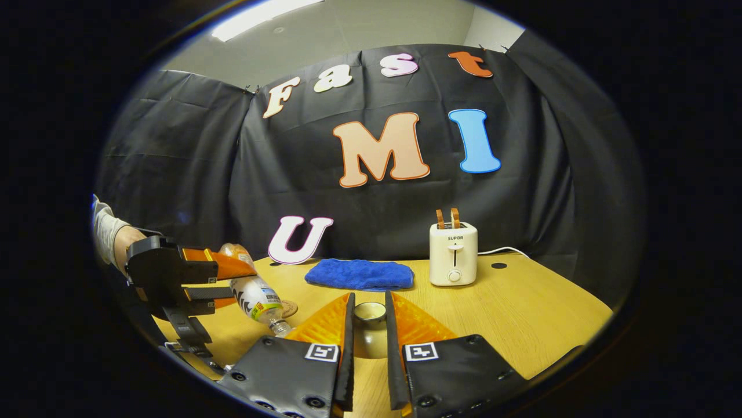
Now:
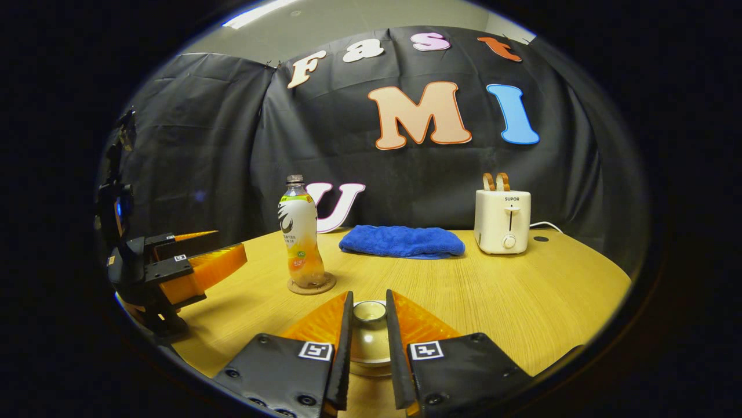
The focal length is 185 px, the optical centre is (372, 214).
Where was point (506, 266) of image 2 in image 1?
[453, 297]
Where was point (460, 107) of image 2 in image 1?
[419, 140]
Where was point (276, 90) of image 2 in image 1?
[253, 119]
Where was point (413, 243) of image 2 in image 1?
[367, 277]
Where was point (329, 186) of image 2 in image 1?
[301, 219]
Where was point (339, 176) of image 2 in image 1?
[310, 210]
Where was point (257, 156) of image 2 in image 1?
[235, 187]
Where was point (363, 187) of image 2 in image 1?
[331, 221]
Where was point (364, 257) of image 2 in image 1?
[325, 289]
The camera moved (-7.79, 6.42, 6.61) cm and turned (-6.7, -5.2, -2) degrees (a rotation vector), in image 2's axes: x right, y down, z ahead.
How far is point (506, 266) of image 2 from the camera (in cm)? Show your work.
Match in image 1: (453, 297)
Lens distortion: too large to triangulate
Depth by eye ≈ 31.3 cm
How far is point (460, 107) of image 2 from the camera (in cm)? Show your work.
Match in image 1: (419, 140)
Lens distortion: too large to triangulate
Depth by eye ≈ 55.8 cm
